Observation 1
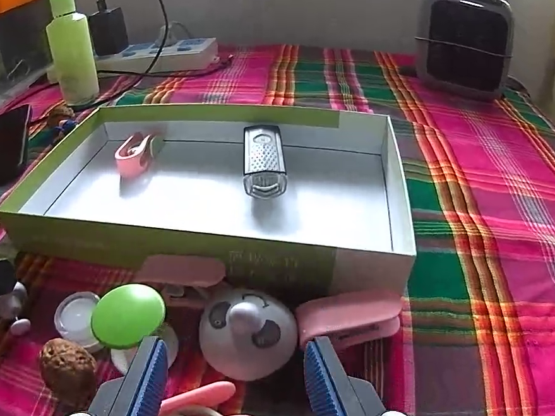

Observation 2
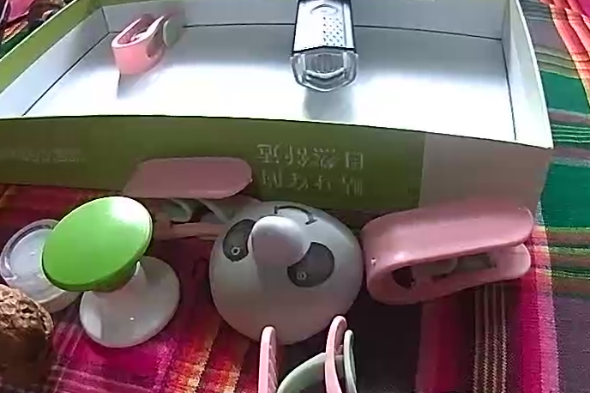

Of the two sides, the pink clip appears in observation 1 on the left.
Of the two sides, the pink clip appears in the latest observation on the right.
